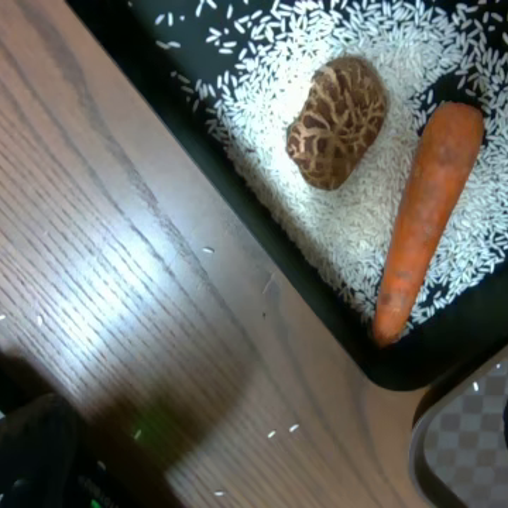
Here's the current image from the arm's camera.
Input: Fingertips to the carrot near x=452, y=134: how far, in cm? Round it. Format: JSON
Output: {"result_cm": 17}
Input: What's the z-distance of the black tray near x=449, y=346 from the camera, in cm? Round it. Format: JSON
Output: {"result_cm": 26}
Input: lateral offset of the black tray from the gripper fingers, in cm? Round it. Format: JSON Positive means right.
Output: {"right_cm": 9}
